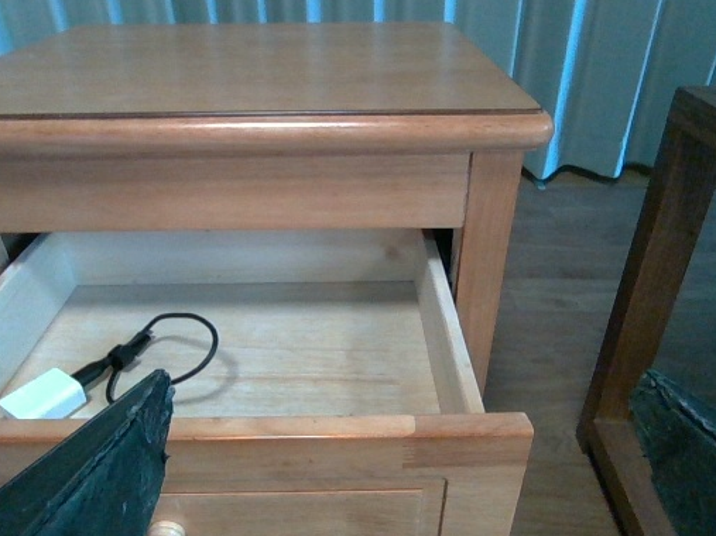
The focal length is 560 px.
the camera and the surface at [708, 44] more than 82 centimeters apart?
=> Yes
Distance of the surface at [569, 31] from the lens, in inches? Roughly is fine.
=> 54 inches
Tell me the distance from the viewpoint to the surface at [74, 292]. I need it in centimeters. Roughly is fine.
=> 54 centimeters
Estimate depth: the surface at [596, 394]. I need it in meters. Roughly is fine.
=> 0.72 meters
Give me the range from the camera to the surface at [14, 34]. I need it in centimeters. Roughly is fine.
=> 128 centimeters
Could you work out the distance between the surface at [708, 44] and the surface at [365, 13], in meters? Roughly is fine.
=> 0.87 meters
